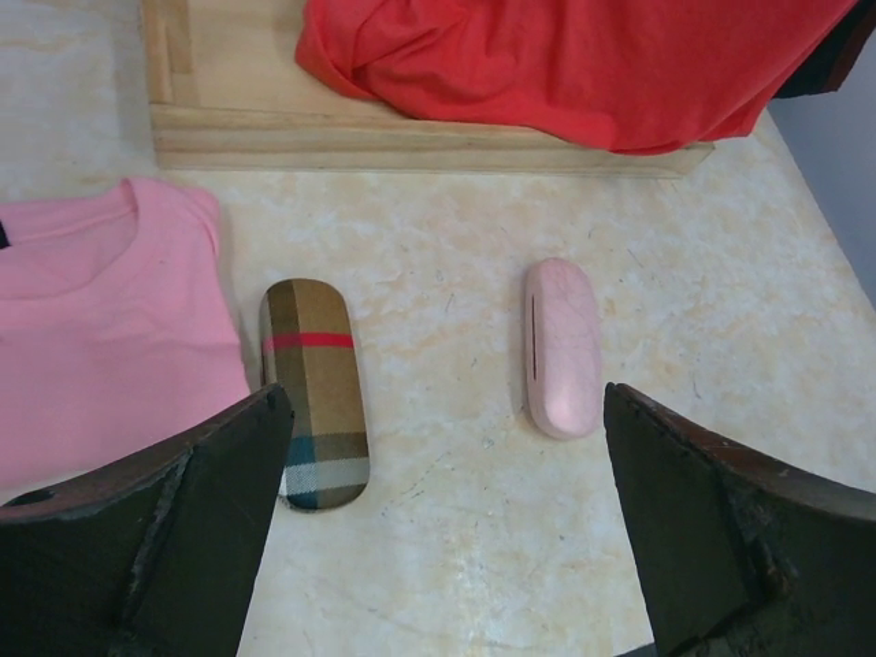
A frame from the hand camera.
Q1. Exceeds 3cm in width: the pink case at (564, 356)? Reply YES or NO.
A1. YES

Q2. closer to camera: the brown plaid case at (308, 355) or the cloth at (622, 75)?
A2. the brown plaid case

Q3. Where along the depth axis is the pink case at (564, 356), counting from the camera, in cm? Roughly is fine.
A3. approx. 43cm

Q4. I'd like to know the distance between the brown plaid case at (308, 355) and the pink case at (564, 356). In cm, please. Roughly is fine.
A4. approx. 20cm

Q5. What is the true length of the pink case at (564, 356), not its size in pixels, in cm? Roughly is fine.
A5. approx. 16cm

